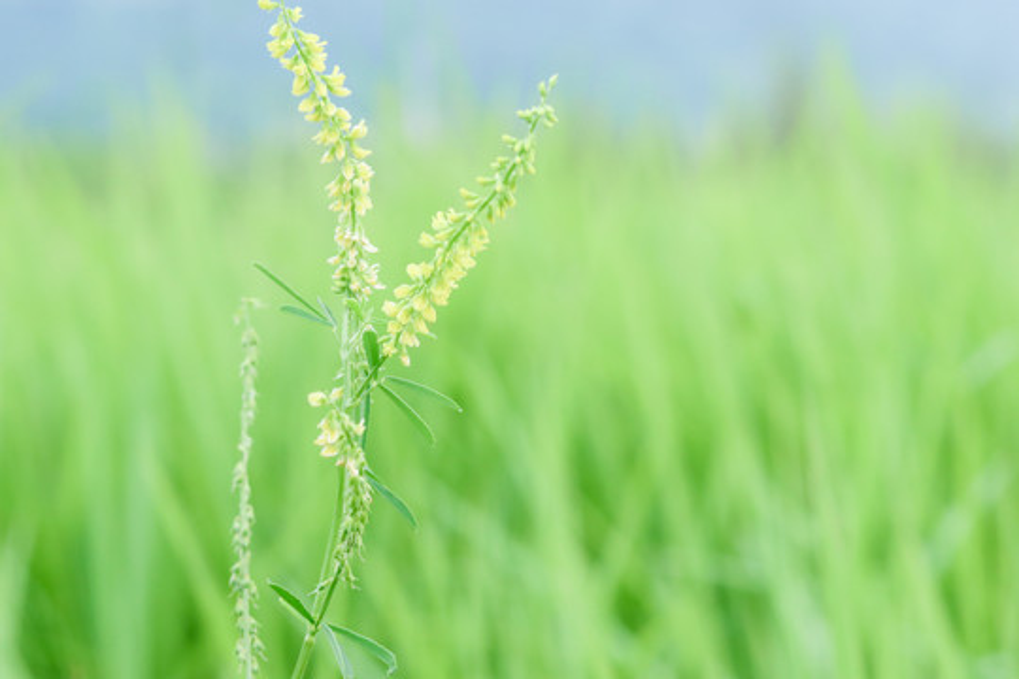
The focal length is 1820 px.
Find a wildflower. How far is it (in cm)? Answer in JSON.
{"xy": [459, 238], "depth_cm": 34.8}
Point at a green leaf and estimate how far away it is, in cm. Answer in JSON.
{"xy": [427, 393], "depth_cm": 36.8}
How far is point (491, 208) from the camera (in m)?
0.346
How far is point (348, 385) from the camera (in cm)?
34.8
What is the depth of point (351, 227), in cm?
35.1
